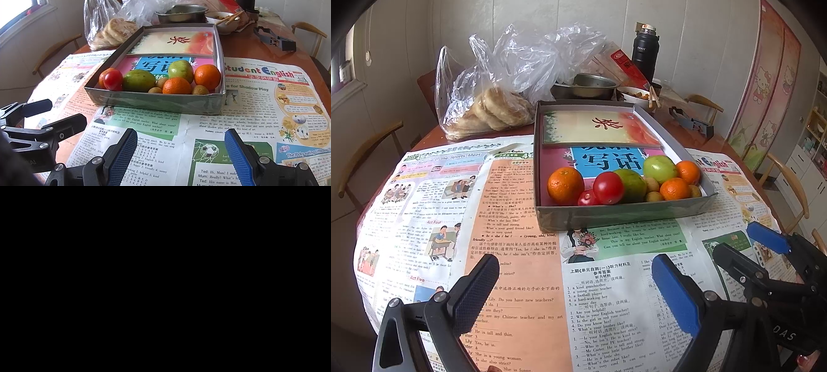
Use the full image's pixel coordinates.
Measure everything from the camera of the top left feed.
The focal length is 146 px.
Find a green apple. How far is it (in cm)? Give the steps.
Position in the image: (181, 71)
Edges: (168, 67), (193, 73)
Apparent size = sqrt((193 - 168)^2 + (73 - 67)^2) = 26 px
Real size: about 4.0 cm
Depth = focal length * real size / apparent size = 146 * 4.0 / 26 = 22.5 cm
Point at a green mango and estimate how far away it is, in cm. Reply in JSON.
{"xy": [138, 80], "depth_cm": 20.2}
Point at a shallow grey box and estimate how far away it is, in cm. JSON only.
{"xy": [161, 102], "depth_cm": 19.4}
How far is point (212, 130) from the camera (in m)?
0.184
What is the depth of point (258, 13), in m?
0.516
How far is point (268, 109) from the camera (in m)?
0.198
